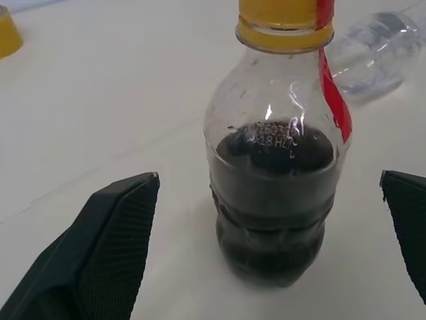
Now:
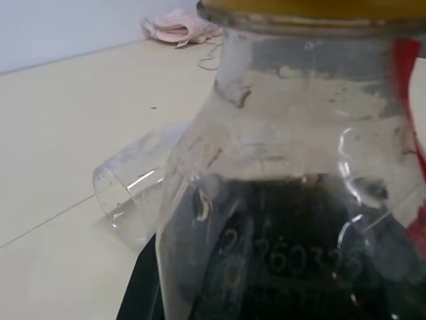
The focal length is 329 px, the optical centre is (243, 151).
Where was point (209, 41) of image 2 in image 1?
out of view
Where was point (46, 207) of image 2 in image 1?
hidden
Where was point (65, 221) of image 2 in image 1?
hidden
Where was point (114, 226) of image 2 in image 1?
hidden
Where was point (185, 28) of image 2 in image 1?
out of view
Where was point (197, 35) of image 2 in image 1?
out of view
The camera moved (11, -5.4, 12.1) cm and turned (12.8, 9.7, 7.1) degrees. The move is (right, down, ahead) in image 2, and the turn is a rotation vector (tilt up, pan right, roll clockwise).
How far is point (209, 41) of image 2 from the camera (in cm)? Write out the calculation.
In image 1: out of view, so can't triangulate
Depth by eye ≈ 68.0 cm
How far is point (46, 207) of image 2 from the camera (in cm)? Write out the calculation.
In image 1: hidden, so can't triangulate
Depth by eye ≈ 25.0 cm
